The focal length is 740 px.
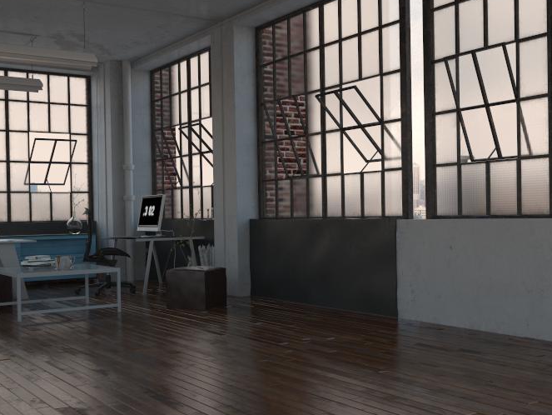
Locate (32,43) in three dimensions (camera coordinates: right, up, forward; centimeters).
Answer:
(-320, 216, 991)

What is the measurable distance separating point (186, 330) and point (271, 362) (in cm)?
157

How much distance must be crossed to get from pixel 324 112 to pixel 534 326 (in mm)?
3328

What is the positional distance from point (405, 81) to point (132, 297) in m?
4.23

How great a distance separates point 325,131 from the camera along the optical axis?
7.70 m

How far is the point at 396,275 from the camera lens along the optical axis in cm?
661

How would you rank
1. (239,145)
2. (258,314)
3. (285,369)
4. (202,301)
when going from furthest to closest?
(239,145) → (202,301) → (258,314) → (285,369)

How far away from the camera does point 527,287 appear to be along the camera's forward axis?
17.8 ft

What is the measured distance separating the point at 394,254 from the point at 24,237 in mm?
5927

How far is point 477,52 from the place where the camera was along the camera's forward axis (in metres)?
5.80

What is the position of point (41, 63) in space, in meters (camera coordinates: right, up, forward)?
(-2.44, 1.49, 7.80)

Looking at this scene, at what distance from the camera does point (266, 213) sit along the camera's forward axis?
8694 mm

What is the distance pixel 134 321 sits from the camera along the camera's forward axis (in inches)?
267

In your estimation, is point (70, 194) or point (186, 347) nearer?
point (186, 347)

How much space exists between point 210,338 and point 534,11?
3.51 metres

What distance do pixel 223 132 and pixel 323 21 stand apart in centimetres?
191

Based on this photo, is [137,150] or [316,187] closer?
[316,187]

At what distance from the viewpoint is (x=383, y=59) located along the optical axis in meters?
6.95

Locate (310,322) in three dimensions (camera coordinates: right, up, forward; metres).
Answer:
(0.30, -1.01, 6.47)

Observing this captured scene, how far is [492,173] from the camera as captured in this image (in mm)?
5867

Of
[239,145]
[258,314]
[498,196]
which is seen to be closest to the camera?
[498,196]

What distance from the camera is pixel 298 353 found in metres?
5.02

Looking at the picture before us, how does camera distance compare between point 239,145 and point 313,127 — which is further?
point 239,145
